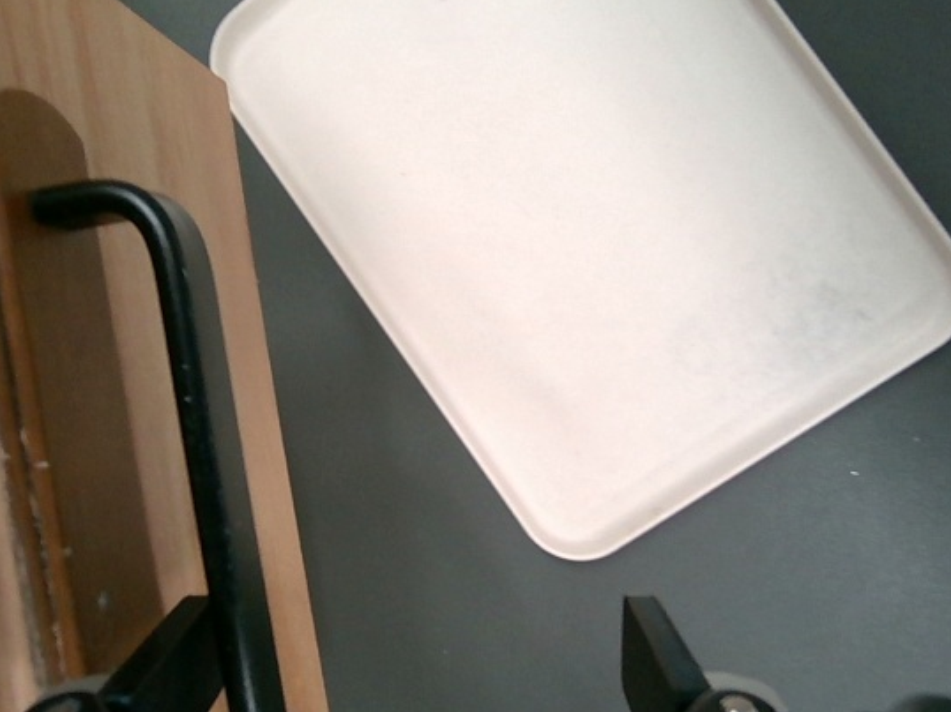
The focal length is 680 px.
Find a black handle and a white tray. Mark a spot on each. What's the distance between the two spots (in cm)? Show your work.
Black handle: pixel (92, 202), depth ≈ 14.6 cm
White tray: pixel (619, 219), depth ≈ 38.2 cm
Offset across the image ≈ 17.7 cm
Depth offset = 38.2 - 14.6 = 23.6 cm
Straight-line distance = √(offset across the image² + depth offset²) = √(17.7² + 23.6²) = 29.5 cm
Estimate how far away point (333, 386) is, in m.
0.422
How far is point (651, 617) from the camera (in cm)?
12.5
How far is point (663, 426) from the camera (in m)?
0.389
